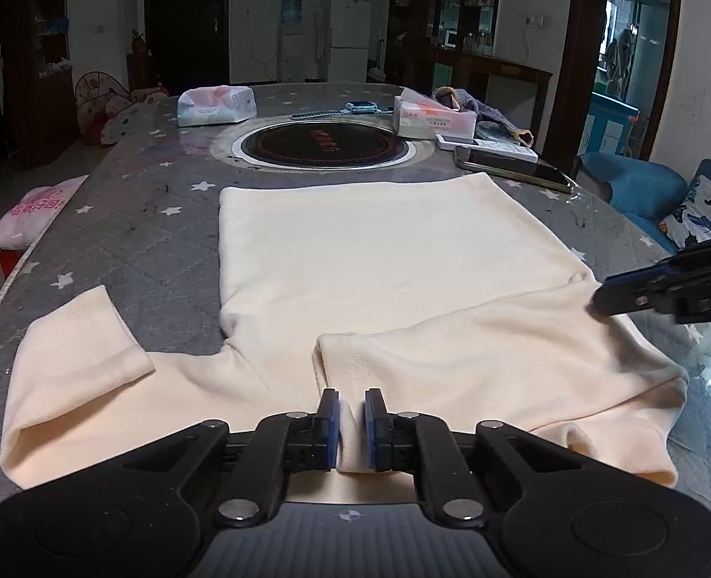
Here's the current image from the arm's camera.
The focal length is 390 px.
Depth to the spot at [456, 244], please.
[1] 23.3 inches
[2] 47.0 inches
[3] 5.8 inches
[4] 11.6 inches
[4]
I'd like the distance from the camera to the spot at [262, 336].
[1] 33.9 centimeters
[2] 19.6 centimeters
[2]
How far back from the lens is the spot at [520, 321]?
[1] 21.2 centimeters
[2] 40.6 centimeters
[1]
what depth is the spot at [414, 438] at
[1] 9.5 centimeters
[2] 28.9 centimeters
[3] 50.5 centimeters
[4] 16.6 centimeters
[1]
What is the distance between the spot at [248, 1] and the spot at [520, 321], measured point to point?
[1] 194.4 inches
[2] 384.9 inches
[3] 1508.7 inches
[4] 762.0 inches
[1]
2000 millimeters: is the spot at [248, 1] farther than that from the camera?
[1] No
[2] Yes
[2]
